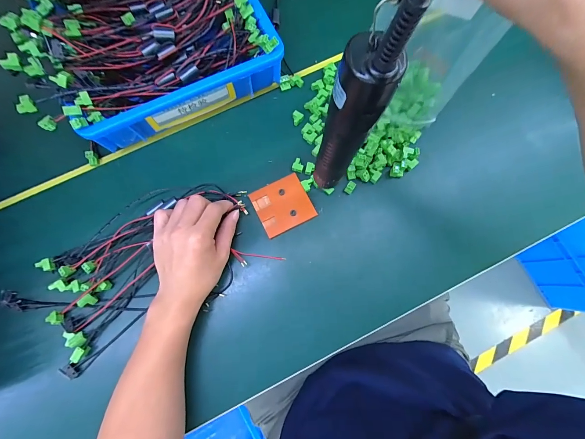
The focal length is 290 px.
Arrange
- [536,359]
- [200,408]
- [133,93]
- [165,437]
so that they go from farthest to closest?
[536,359] > [133,93] > [200,408] > [165,437]

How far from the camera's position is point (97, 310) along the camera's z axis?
1.265 ft

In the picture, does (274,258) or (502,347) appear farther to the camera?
(502,347)

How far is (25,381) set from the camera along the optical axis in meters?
0.371

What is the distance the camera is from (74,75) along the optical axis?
0.374 metres

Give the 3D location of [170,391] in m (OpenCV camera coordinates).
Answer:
(-0.142, 0.199, 0.333)

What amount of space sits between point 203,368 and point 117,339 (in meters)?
0.126

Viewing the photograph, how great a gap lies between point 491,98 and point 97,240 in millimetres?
580

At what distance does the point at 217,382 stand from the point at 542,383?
1139 millimetres

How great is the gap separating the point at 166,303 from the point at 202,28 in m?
0.379

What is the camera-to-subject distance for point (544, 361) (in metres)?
0.974

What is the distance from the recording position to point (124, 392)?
0.321 meters

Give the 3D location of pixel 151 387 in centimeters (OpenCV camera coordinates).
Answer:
(-15.9, 19.0, 32.3)

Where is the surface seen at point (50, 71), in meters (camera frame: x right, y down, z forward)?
(-0.295, -0.181, 0.350)

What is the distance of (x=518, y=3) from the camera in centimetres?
21.3

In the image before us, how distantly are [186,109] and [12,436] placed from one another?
51.9 centimetres

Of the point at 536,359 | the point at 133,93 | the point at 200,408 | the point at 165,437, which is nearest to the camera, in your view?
the point at 165,437

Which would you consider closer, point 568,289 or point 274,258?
point 274,258

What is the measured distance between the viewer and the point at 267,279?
1.311 ft

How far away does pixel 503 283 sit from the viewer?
1.069 metres

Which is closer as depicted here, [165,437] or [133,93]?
[165,437]

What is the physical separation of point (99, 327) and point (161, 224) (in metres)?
0.162

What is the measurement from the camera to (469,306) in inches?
42.21
